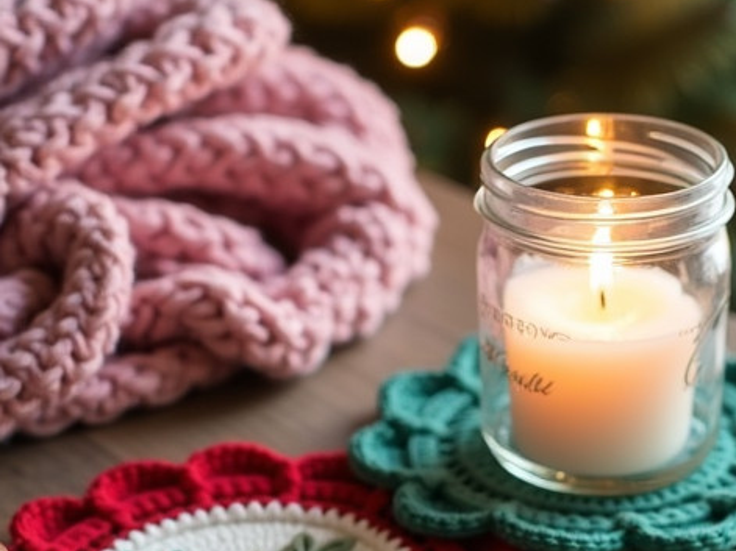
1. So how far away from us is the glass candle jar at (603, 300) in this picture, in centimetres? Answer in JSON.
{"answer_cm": 72.7}
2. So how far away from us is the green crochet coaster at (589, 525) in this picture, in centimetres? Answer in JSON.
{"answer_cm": 70.8}
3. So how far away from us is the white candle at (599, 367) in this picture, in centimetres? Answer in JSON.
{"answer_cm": 71.5}
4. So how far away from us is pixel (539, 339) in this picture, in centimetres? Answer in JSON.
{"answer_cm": 72.2}
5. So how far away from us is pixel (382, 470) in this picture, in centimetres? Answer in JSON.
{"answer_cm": 73.5}
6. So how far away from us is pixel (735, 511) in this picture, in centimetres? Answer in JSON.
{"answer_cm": 71.2}
